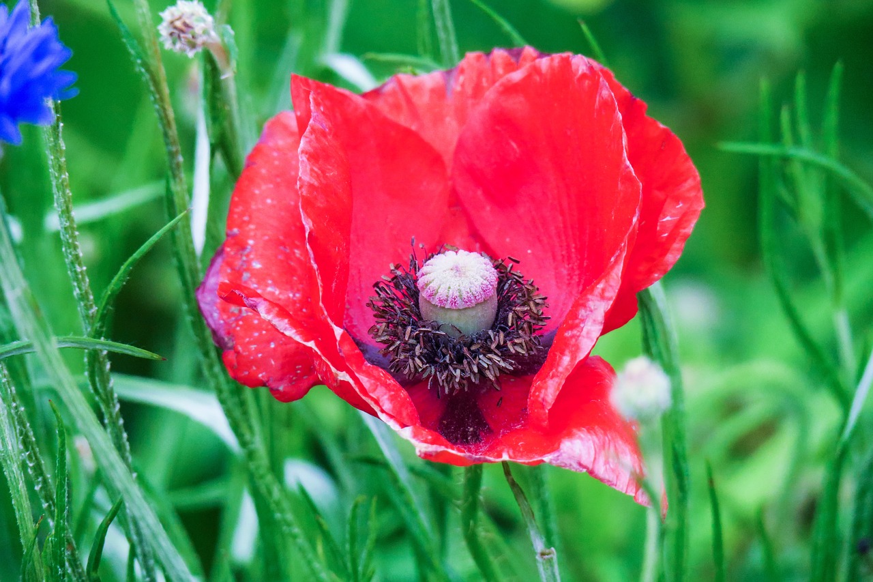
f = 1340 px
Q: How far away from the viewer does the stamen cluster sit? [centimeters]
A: about 19.9 centimetres
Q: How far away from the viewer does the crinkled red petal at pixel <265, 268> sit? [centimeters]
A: about 18.0 centimetres
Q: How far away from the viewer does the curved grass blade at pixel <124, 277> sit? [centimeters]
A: about 16.8 centimetres
